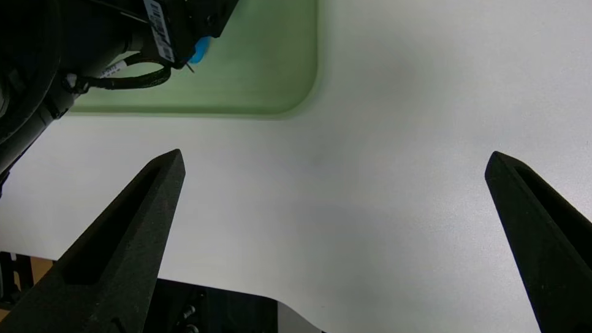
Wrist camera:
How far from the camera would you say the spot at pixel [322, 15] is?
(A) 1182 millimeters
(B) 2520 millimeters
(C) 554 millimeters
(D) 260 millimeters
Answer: D
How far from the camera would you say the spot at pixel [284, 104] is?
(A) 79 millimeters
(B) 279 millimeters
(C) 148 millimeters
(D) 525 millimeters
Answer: B
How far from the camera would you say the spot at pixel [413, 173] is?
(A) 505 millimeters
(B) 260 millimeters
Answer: B
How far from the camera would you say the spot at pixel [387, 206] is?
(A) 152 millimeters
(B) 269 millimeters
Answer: B
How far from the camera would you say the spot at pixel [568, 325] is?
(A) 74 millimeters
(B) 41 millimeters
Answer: A
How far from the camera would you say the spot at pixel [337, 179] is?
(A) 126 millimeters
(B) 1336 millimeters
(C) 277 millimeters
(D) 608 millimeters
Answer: C
